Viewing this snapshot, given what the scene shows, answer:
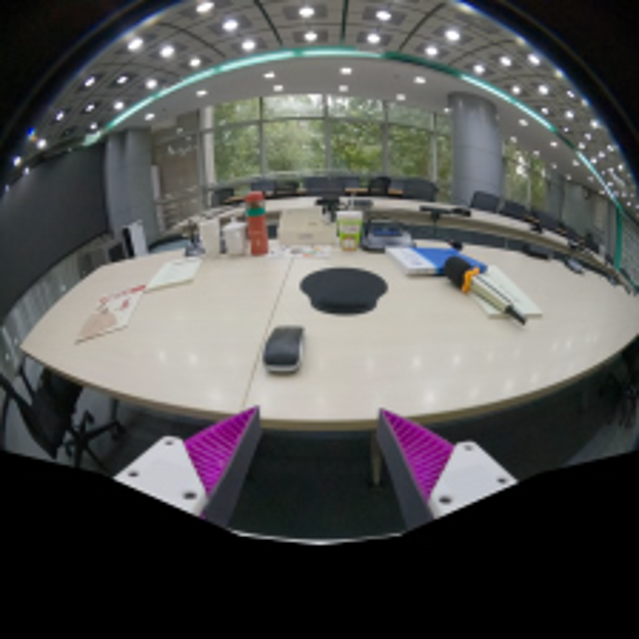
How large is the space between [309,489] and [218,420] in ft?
2.613

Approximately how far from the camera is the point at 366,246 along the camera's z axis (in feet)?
2.718

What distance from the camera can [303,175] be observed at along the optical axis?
16.042 feet

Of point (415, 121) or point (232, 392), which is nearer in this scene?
point (232, 392)

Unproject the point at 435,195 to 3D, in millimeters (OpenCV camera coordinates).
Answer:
(1589, -1703, 2880)

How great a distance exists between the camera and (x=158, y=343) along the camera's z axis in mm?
424

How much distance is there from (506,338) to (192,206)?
6058mm

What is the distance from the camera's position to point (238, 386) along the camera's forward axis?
339mm

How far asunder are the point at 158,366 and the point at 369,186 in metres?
3.291

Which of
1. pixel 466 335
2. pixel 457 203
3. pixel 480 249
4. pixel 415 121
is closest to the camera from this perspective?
pixel 466 335

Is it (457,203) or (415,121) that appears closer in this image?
(457,203)

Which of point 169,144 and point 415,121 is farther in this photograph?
point 415,121

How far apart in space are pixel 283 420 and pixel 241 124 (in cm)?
607.5

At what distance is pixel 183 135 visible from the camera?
3.775 m

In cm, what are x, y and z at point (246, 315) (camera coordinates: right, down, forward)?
(-15.2, -0.7, 50.3)

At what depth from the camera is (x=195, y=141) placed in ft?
12.894

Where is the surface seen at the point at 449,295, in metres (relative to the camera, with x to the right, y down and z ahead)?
(0.318, -0.058, 0.555)

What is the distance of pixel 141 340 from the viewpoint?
1.415 feet

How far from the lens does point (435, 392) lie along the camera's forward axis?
31.4cm

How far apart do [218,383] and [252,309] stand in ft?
0.700

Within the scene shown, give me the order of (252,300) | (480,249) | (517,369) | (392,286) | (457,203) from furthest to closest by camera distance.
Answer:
(457,203) > (480,249) > (392,286) > (252,300) > (517,369)

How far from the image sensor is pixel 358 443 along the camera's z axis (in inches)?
41.32

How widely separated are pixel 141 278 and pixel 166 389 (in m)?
0.669
